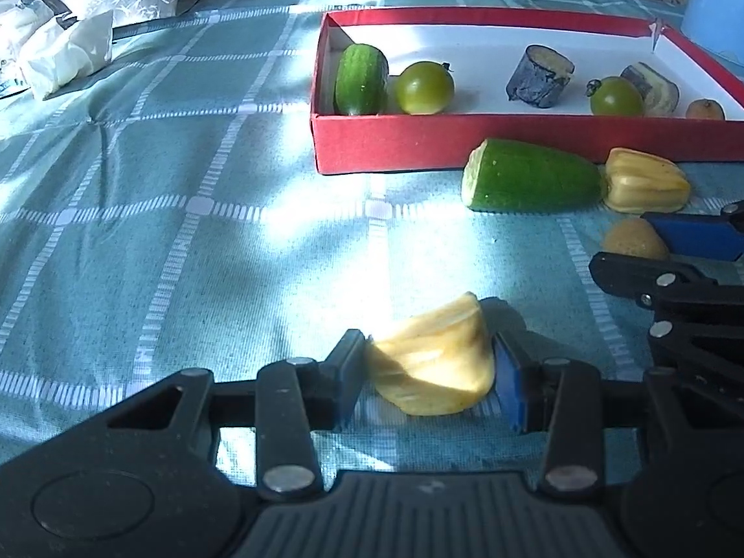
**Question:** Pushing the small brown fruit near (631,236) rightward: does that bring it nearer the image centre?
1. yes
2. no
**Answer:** 2

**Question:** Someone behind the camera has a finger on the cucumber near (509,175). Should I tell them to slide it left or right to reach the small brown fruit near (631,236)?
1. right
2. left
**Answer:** 1

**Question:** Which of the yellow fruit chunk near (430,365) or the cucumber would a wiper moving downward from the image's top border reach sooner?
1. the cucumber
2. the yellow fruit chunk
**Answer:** 1

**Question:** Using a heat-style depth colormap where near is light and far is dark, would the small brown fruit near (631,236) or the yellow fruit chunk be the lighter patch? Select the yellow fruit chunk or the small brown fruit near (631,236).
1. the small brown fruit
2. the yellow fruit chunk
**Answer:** 2

